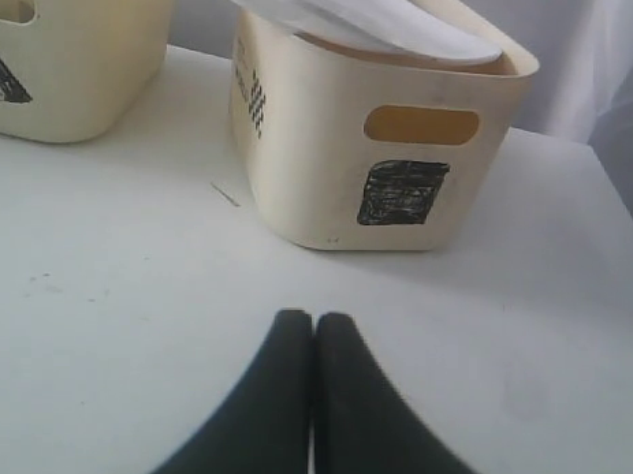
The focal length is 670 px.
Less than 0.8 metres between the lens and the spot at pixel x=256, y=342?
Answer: yes
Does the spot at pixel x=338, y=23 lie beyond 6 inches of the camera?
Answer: yes
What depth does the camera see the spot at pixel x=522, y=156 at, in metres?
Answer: 0.662 metres
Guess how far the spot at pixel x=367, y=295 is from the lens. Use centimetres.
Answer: 43.2 centimetres
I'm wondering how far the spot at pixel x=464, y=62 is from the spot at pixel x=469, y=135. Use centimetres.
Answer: 4.6 centimetres
